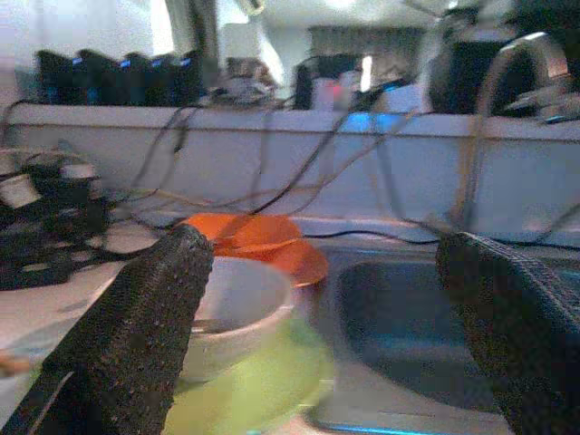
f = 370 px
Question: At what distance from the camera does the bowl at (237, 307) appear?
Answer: Estimated at 0.350 metres.

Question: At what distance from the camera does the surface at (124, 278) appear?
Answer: Estimated at 0.072 metres.

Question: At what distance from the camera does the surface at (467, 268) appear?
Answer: Estimated at 0.088 metres.

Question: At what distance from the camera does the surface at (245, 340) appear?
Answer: Estimated at 0.257 metres.

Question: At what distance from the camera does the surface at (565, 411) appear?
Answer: Estimated at 0.058 metres.

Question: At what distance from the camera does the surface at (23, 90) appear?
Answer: Estimated at 0.756 metres.

